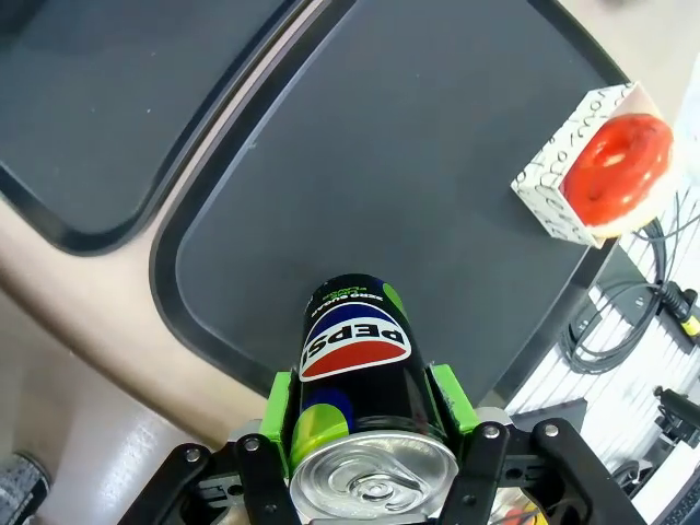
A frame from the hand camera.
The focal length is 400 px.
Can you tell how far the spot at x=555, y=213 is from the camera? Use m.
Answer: The spot at x=555, y=213 sits about 0.22 m away.
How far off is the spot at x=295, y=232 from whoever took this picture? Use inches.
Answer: Depth: 9 in.
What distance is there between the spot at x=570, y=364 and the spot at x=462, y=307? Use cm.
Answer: Roughly 30 cm.
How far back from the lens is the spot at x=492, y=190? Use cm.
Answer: It's 25 cm away.
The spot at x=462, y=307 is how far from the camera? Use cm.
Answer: The depth is 26 cm.
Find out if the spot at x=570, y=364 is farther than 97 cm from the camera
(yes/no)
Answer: no
